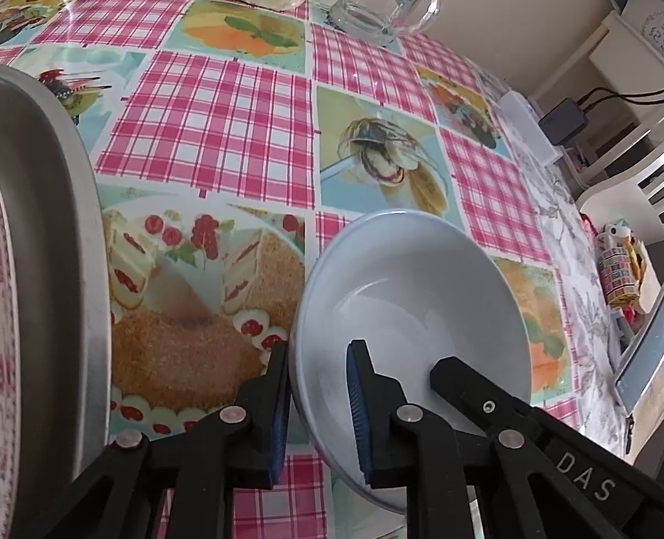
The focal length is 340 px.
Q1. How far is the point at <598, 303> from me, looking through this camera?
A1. 32.0 cm

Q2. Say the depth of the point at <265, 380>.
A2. 9.2 cm

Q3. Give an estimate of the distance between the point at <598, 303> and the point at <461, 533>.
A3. 41.4 cm

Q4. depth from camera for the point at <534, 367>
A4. 21.5 cm

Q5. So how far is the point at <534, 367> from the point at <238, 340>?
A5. 21.3 cm

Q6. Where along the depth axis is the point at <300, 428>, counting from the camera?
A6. 13.6 cm

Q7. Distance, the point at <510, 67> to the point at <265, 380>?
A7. 65.3 cm

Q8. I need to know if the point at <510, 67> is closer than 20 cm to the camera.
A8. No

